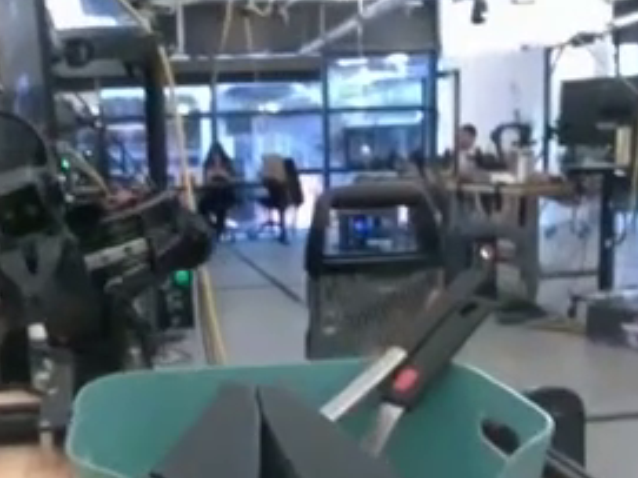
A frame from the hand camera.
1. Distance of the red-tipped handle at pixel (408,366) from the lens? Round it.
0.6 m.
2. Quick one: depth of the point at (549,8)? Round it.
5.6 m.
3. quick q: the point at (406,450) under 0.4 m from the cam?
Nope.
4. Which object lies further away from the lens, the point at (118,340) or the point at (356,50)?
The point at (356,50).
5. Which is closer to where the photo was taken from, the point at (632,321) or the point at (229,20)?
The point at (632,321).
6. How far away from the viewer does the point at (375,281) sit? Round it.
0.7 m.
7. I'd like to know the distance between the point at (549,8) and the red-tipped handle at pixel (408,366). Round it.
5.5 m.
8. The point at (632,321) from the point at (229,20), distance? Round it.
3.2 m.
